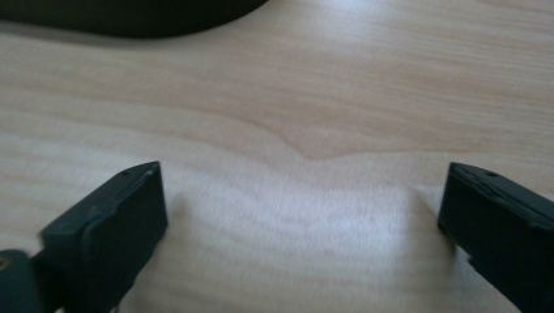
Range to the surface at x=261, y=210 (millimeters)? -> 101 millimeters or so.
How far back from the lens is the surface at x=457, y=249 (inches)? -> I'd say 3.7 inches.
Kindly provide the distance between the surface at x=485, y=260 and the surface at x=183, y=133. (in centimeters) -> The distance is about 10.5 centimeters.
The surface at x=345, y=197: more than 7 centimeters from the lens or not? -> yes
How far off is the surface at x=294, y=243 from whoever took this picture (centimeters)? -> 9.6 centimeters.
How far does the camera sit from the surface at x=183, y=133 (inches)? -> 4.5 inches or so.
